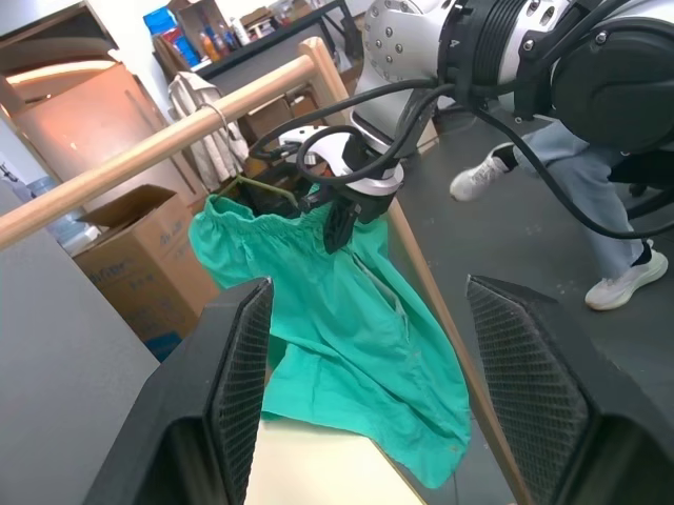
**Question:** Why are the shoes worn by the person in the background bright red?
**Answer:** The person's shoes are not bright red; they are white.

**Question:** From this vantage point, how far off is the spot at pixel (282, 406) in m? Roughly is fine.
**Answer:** 0.37

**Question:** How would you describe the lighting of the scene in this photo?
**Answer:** Bright indoor lighting

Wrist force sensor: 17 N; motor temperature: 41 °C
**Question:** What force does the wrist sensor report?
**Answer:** The wrist force sensor reports 17 N.

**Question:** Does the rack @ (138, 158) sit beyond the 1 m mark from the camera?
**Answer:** nope

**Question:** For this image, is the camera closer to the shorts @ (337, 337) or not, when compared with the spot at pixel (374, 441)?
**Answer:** nope

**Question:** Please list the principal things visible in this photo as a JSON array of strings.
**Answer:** ["garment", "robot arm", "gripper fingers", "wooden rack", "cardboard box", "cables", "person's legs", "shoes", "floor"]

